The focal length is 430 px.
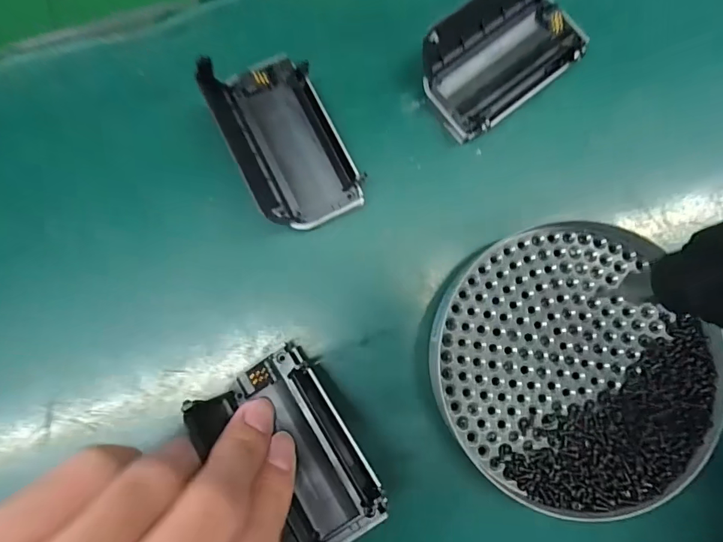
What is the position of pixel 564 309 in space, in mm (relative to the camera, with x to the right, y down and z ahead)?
(86, 16, 179)

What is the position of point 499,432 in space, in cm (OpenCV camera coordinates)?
(5.6, 6.6, 17.3)

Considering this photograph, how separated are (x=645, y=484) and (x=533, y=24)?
0.663ft

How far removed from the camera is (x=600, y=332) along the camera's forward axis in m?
0.179

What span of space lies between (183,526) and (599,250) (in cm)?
18.2

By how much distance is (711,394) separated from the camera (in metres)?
0.171

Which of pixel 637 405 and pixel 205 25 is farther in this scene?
pixel 205 25

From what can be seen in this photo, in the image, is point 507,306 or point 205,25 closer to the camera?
point 507,306

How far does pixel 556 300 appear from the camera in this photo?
180mm

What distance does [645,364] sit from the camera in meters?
0.176

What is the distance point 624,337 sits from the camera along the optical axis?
17.9cm

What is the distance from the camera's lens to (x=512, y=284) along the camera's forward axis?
18.0 cm

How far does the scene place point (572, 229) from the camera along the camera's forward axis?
0.600ft

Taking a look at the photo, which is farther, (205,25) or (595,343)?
(205,25)

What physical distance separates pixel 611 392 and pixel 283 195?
0.159m

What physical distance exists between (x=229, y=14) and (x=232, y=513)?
209 millimetres

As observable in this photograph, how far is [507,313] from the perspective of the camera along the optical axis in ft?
0.586

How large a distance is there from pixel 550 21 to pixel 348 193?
0.406ft

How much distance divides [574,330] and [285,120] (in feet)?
0.500

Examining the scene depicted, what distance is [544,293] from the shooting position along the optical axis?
0.180 m

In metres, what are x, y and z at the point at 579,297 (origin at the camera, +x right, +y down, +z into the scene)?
(0.092, 0.011, 0.180)
